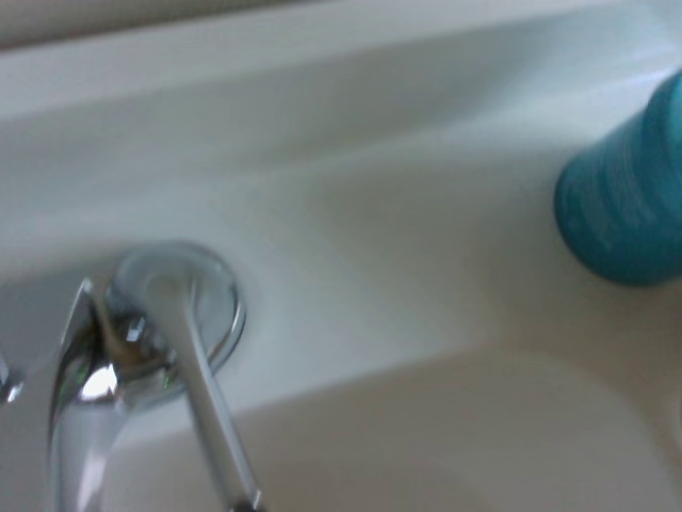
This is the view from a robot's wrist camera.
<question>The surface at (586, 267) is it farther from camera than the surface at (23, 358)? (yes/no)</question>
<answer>Yes</answer>
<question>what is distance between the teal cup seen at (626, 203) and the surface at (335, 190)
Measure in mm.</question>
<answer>93mm</answer>
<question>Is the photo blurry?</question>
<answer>Yes, it is.</answer>
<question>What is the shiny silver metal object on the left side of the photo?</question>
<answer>It is a faucet with a lever handle.</answer>
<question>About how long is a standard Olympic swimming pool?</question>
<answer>A standard Olympic swimming pool is 50 metres long.</answer>
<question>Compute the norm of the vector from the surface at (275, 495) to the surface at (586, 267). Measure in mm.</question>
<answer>133mm</answer>
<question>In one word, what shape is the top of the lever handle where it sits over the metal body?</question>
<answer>Round</answer>
